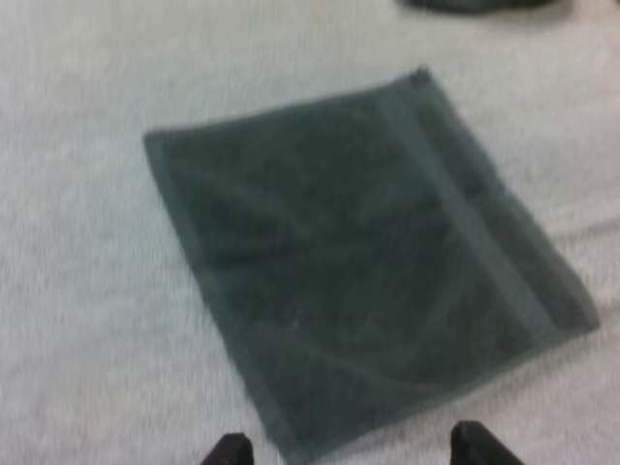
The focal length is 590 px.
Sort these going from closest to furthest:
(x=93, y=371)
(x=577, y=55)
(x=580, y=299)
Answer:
(x=93, y=371) < (x=580, y=299) < (x=577, y=55)

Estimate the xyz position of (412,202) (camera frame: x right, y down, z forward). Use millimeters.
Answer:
(70, -32, 465)

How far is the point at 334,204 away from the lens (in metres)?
0.455

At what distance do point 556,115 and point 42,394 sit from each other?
0.479 m

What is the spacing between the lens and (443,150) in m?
0.505

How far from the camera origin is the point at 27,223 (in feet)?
1.274

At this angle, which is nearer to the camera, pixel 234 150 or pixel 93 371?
pixel 93 371

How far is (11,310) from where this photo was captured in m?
0.356

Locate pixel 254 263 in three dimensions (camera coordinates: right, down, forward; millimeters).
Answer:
(-47, 14, 407)

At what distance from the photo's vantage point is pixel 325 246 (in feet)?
1.419

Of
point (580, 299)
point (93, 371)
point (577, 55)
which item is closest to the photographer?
point (93, 371)

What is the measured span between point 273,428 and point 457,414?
0.402ft

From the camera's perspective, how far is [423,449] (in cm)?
37.1

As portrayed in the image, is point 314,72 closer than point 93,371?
No

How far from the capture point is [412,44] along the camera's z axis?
56.7cm

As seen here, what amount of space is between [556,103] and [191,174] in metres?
0.350

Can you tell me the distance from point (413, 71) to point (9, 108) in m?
0.341

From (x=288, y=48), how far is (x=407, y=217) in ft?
0.655

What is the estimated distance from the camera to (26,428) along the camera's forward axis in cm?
32.9

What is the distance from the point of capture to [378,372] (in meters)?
0.391

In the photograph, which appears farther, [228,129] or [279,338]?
[228,129]

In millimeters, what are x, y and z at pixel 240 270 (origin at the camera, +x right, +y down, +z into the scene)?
(-56, 19, 401)

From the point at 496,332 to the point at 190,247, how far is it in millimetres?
226
